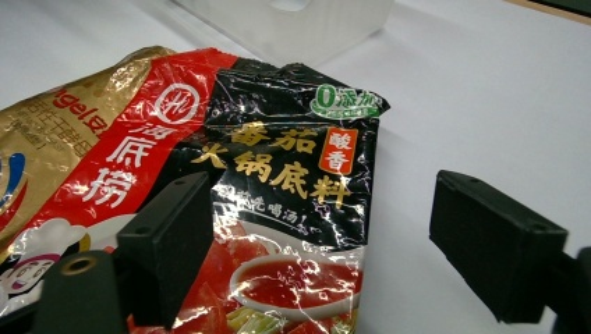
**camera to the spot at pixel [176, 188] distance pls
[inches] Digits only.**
3

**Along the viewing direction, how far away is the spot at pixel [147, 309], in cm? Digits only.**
6

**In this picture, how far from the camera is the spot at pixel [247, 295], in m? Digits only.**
0.11

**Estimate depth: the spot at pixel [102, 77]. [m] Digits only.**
0.19

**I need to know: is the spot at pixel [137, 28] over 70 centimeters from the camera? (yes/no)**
no

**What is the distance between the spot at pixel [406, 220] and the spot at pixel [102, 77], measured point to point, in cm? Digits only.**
20

